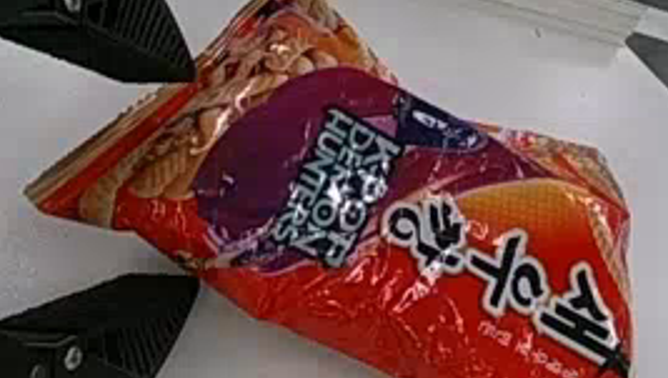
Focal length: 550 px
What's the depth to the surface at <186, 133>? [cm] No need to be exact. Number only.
18
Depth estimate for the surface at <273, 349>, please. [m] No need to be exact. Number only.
0.20
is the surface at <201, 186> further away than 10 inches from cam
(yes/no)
no
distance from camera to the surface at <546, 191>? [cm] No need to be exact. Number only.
20
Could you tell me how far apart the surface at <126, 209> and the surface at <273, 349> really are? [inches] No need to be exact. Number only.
3
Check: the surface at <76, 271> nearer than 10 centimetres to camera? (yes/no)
no
